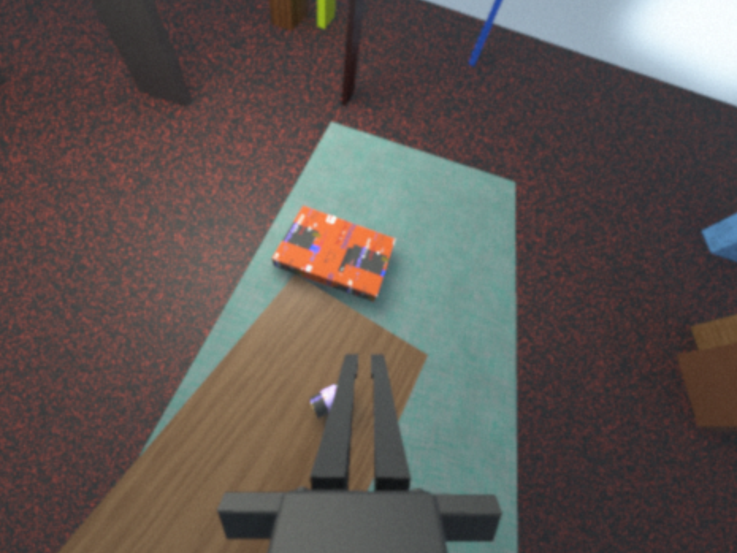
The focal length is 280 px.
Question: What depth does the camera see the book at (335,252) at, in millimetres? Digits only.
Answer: 546

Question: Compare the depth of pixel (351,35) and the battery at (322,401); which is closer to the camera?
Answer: battery at (322,401)

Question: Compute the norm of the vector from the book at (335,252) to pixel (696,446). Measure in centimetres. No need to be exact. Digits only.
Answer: 195

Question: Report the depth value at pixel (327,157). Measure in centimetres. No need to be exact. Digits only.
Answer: 71

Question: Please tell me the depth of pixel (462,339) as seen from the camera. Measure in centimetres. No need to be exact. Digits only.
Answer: 54

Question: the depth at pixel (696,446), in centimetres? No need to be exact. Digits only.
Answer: 130

